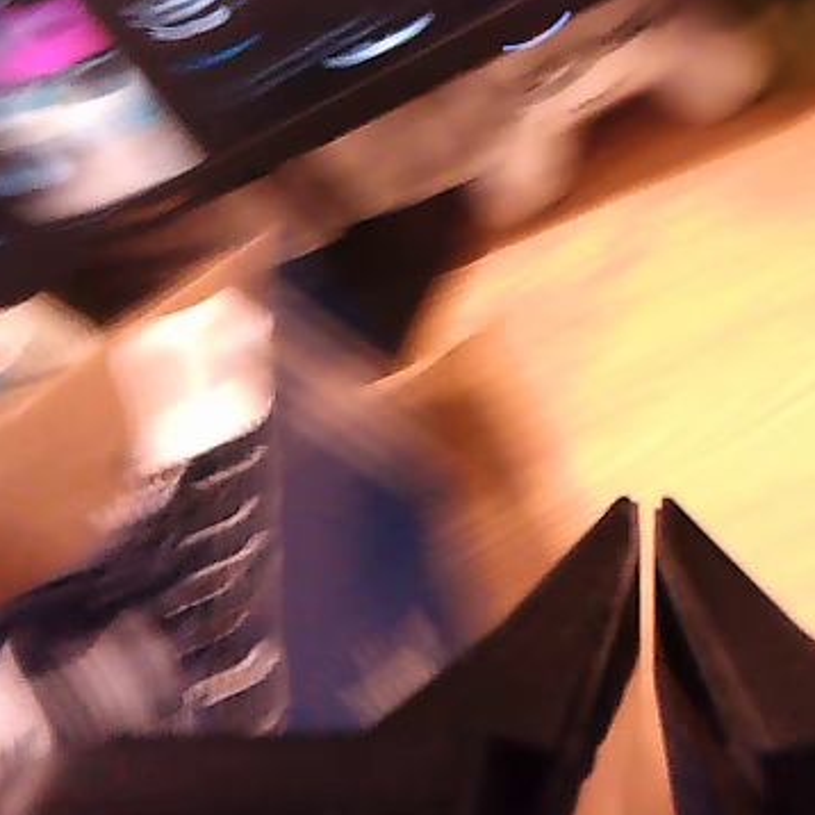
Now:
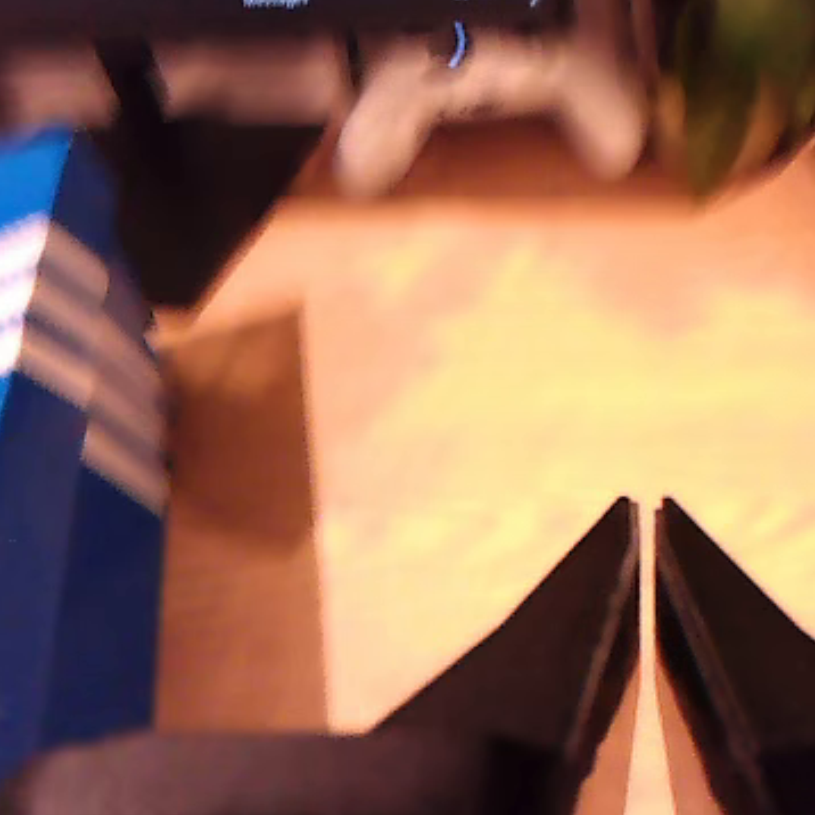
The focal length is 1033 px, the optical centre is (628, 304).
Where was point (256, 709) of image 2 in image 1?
hidden
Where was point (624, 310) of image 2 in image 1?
[778, 206]
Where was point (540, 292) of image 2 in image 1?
[700, 223]
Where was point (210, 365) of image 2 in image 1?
[444, 383]
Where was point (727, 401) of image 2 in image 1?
out of view
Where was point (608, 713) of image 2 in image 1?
on the gripper
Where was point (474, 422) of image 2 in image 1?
[667, 342]
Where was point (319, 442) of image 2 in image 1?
[542, 405]
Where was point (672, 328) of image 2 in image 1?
out of view
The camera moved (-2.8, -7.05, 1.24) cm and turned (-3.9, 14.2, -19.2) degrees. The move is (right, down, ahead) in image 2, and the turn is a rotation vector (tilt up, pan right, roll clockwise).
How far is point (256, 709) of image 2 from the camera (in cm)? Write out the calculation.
Match in image 1: hidden, so can't triangulate
Depth by eye ≈ 31.2 cm
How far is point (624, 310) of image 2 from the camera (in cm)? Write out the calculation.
Match in image 1: (778, 206)
Lens distortion: small
Corrected for the turn = (778, 206) rotated by (3.9, -14.2, 19.2) degrees = (561, 149)
Parallax in y = 149 - 310 = -161 px
Pixels from centre = 149 - 304 = -155 px
Depth = (focal length · move down - pixels from centre · move ahead) / parallax = (1033 · (-7.05) - (-155) · 1.24) / (-161) = (-7282.65 - (-192.2)) / (-161) = -7090.45 / (-161) = 44.0 cm
